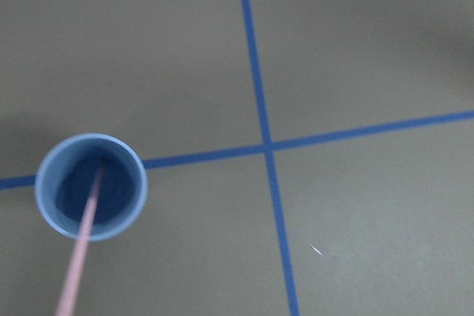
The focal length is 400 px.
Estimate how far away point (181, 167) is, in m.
0.419
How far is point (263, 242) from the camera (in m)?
0.429
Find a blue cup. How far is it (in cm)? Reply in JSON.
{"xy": [59, 167], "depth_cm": 33.3}
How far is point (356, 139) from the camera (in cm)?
46.3
